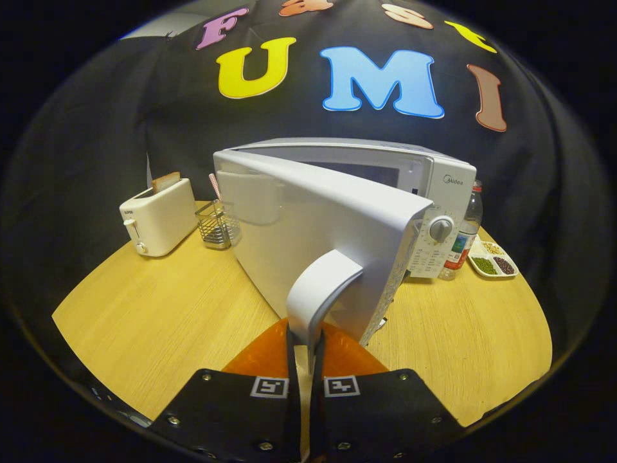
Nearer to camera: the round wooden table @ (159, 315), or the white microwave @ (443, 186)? The white microwave
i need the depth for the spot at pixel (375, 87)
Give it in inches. Approximately 16.9 in
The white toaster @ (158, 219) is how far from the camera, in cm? Approximately 40.0 cm
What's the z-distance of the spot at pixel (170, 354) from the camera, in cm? Approximately 20.3 cm
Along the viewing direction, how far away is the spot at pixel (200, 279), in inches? Approximately 14.1 in
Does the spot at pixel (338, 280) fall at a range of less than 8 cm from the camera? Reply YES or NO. NO
